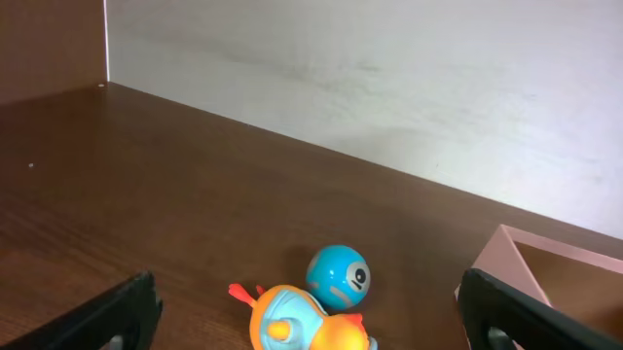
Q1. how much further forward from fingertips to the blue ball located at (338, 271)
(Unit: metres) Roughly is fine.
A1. 0.14 m.

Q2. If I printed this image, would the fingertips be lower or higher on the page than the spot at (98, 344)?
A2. The fingertips are higher in the image.

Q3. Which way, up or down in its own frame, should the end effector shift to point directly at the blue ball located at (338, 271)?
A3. Shift down.

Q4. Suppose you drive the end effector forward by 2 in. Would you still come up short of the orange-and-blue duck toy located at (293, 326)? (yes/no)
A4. yes

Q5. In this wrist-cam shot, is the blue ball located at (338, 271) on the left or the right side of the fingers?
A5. right

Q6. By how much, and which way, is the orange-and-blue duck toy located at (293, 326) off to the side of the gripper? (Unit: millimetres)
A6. About 13 mm to the left.

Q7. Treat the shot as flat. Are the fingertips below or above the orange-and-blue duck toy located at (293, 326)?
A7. In the shot, the fingertips are above the orange-and-blue duck toy located at (293, 326).

